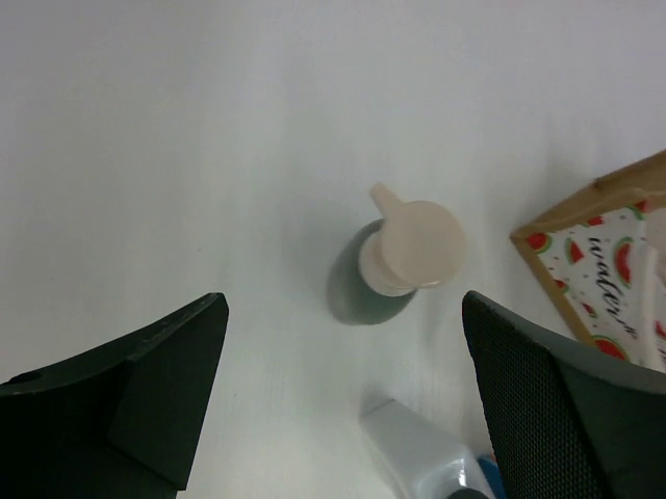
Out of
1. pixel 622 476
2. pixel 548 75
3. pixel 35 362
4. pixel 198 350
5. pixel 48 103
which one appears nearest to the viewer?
pixel 622 476

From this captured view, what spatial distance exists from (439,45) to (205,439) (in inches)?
19.79

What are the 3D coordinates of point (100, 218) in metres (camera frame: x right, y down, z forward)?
(-0.235, -0.031, 0.398)

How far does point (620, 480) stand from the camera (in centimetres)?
6.6

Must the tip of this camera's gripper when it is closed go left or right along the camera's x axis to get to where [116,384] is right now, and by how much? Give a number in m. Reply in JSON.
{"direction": "left", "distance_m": 0.045}

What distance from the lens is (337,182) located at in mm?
438

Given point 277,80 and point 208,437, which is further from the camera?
point 277,80

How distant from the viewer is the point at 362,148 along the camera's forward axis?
1.473 ft

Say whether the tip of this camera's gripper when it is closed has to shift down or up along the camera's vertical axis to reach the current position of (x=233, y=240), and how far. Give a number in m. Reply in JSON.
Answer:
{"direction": "up", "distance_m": 0.029}

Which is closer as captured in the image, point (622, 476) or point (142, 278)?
point (622, 476)

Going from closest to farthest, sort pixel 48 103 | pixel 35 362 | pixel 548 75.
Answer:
pixel 35 362 < pixel 48 103 < pixel 548 75

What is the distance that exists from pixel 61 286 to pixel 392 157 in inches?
14.09

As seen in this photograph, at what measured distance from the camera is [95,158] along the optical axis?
0.409 meters

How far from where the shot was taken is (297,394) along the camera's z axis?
1.286ft

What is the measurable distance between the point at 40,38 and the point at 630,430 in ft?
1.875

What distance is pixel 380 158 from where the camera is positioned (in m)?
0.449

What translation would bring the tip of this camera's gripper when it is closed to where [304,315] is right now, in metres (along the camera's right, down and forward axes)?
(-0.035, 0.046, 0.257)

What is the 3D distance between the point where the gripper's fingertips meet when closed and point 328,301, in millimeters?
265

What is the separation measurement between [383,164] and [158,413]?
38.7 centimetres

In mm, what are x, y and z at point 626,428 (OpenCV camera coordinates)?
(44, 27, 61)

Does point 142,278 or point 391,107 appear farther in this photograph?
point 391,107

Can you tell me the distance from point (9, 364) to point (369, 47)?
49.2 centimetres

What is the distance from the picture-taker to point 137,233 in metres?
0.400

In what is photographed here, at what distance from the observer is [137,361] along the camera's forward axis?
8.8cm

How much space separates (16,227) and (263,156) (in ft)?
0.814

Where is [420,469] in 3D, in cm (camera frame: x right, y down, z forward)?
(4.9, 13.1, 24.1)

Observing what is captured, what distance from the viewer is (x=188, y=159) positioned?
421 millimetres
